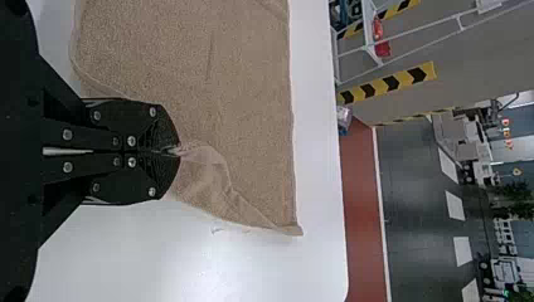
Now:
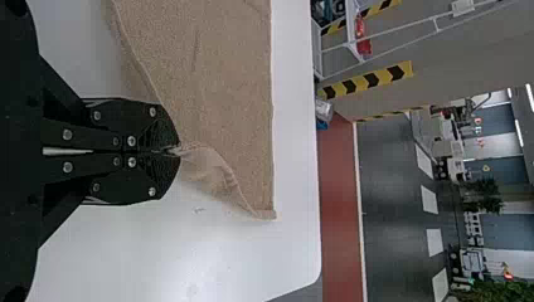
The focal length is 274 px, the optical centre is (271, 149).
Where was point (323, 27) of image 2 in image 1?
[339, 31]
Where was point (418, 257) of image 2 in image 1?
[446, 267]
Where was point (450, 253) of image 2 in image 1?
[480, 263]
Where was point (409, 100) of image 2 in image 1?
[432, 102]
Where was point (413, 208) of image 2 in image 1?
[438, 215]
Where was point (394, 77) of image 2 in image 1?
[416, 79]
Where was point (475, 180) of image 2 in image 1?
[504, 185]
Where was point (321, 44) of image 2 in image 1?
[338, 48]
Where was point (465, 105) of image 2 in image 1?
[490, 105]
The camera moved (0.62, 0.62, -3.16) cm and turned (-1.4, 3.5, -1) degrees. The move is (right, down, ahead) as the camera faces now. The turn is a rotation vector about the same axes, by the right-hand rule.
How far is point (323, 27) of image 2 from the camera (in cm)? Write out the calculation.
In image 1: (339, 31)
Lens distortion: small
Corrected for the turn = (339, 31) rotated by (1.4, -3.5, 1) degrees = (324, 26)
Shift in x = 324 - 323 = 1 px, too small to triangulate
Depth ≈ 268.2 cm
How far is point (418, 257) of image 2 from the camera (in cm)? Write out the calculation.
In image 1: (446, 267)
Lens distortion: small
Corrected for the turn = (446, 267) rotated by (1.4, -3.5, 1) degrees = (420, 258)
Shift in x = 420 - 418 = 2 px, too small to triangulate
Depth ≈ 474.3 cm
